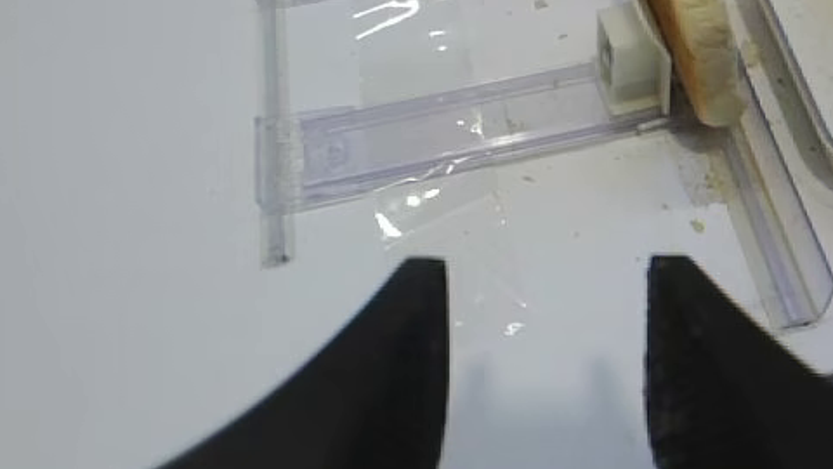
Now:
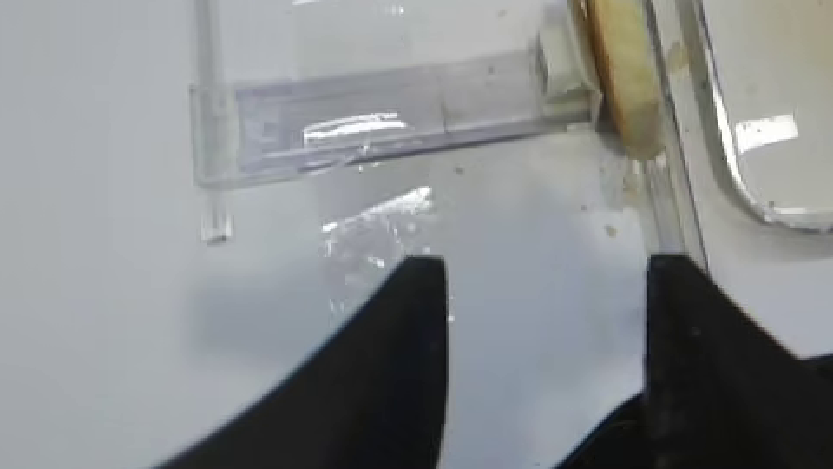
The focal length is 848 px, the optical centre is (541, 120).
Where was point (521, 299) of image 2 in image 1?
[605, 303]
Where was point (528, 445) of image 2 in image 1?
[627, 467]
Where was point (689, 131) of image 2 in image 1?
[773, 122]
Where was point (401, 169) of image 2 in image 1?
[467, 181]
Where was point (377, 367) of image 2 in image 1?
on the gripper
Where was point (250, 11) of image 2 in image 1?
[317, 53]
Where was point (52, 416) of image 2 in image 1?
[91, 454]
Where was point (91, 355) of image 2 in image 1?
[138, 386]
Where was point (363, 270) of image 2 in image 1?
hidden
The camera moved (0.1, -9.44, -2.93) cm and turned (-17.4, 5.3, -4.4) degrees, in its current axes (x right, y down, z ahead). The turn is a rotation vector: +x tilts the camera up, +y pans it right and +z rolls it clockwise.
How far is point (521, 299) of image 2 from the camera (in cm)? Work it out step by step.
Same point in image 1: (605, 303)
Lens distortion: small
With the camera's turn undone = (605, 303) rotated by (17.4, -5.3, 4.4) degrees = (521, 44)
Shift in y = 44 - 299 = -255 px
Pixels from centre = 44 - 120 = -76 px
Depth = (focal length · move down - pixels from centre · move ahead) / shift = (848 · (-9.44) - (-76) · (-2.93)) / (-255) = (-8005.12 - 222.68) / (-255) = -8227.8 / (-255) = 32.3 cm
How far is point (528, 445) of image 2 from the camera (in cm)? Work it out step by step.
Same point in image 1: (627, 467)
Lens distortion: small
With the camera's turn undone = (627, 467) rotated by (17.4, -5.3, 4.4) degrees = (529, 194)
Shift in y = 194 - 445 = -251 px
Pixels from centre = 194 - 120 = 74 px
Depth = (focal length · move down - pixels from centre · move ahead) / shift = (848 · (-9.44) - 74 · (-2.93)) / (-251) = (-8005.12 - (-216.82)) / (-251) = -7788.3 / (-251) = 31.0 cm
